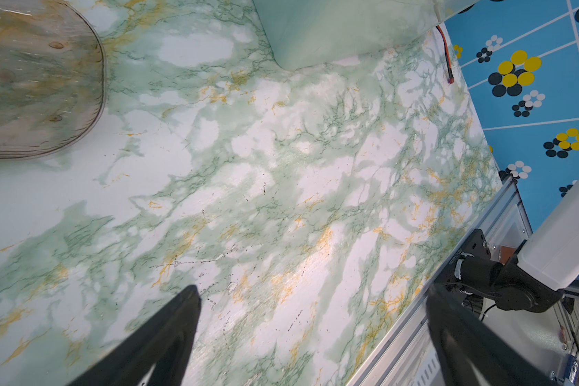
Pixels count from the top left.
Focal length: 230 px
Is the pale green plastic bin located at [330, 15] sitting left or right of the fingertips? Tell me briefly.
Right, judging by the image.
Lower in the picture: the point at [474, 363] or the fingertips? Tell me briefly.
The point at [474, 363] is lower in the picture.
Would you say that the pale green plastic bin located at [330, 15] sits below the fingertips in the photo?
No.
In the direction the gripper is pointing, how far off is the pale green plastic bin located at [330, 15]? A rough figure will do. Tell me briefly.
Still 20 cm.
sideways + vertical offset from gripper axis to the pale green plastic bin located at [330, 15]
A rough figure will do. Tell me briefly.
Go 2 cm to the right and 11 cm up.
